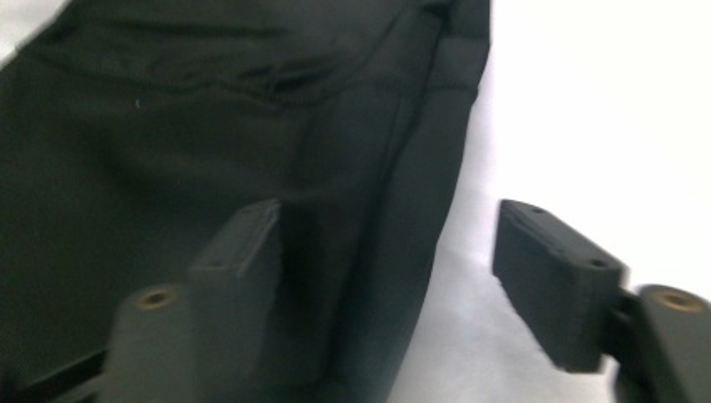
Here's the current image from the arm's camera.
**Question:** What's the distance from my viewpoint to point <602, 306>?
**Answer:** Estimated at 0.068 m.

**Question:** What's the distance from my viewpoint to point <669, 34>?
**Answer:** Estimated at 0.188 m.

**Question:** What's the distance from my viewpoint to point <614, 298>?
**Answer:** Estimated at 0.068 m.

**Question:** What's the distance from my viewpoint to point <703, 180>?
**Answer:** Estimated at 0.152 m.

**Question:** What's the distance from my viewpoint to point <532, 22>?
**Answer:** Estimated at 0.199 m.

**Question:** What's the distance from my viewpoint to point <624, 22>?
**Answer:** Estimated at 0.194 m.

